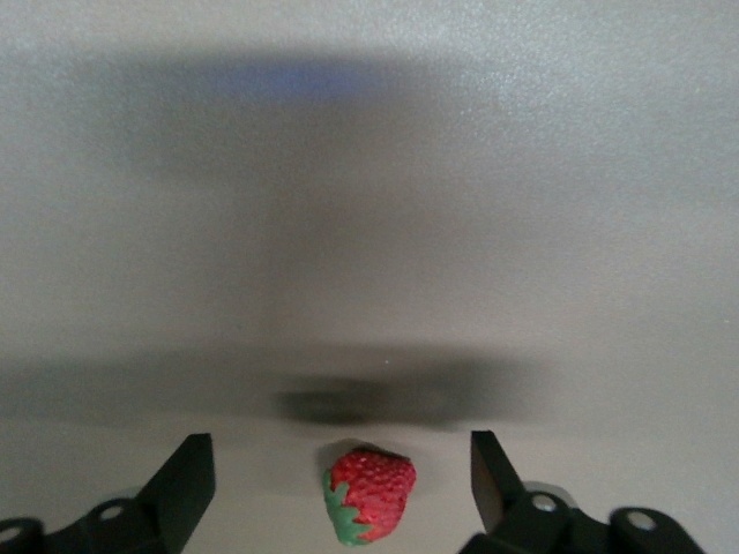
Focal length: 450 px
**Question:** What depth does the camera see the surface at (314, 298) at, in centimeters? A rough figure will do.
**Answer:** About 15 cm.

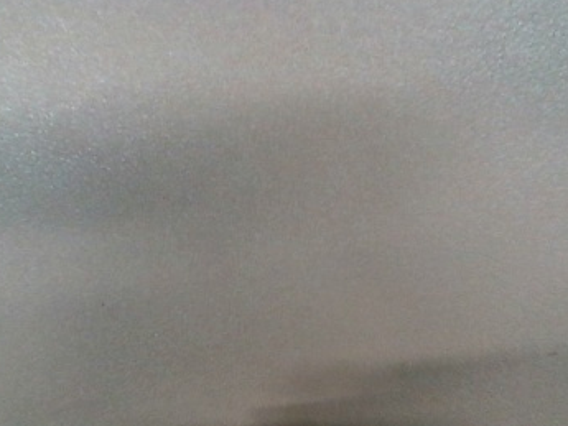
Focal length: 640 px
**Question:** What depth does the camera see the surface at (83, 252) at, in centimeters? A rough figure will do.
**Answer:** About 17 cm.

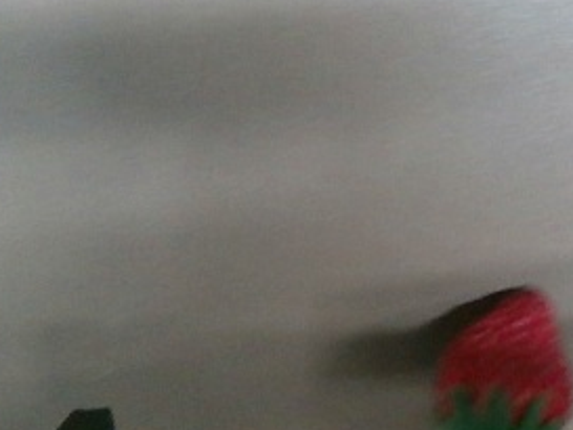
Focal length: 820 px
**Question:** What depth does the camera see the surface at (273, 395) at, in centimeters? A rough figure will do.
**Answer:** About 21 cm.

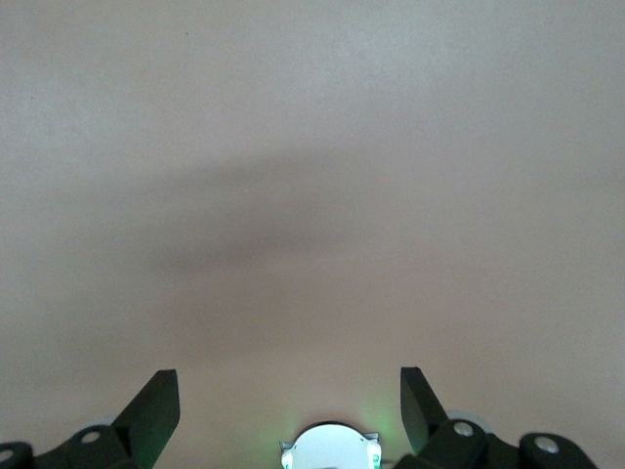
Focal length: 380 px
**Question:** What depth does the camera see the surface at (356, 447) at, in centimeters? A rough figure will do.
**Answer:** About 67 cm.

